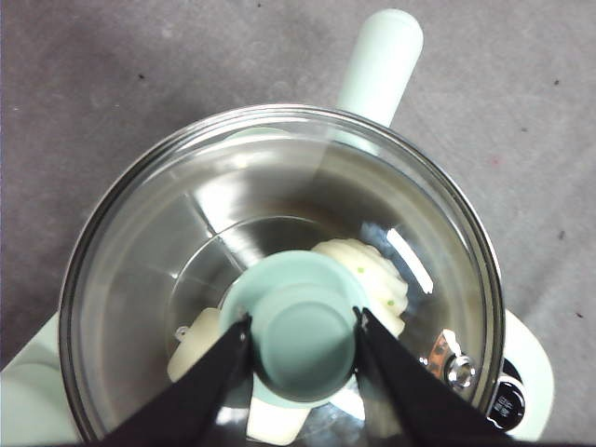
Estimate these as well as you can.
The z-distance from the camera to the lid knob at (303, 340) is 11 cm.
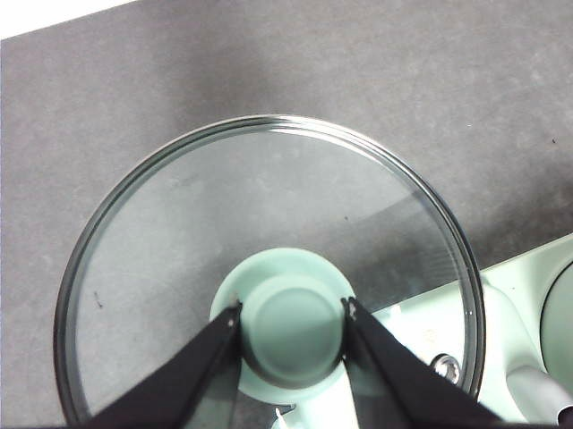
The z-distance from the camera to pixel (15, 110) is 39 cm.
